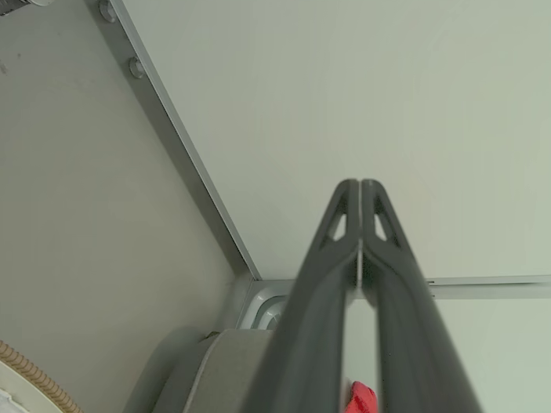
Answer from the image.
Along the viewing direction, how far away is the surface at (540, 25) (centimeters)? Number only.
44.3
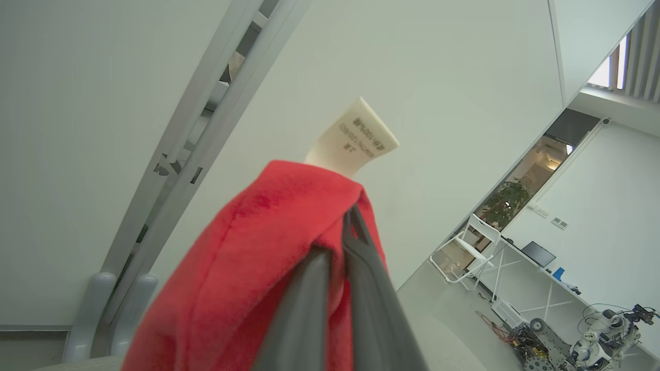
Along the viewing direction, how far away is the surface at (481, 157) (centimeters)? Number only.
84.8
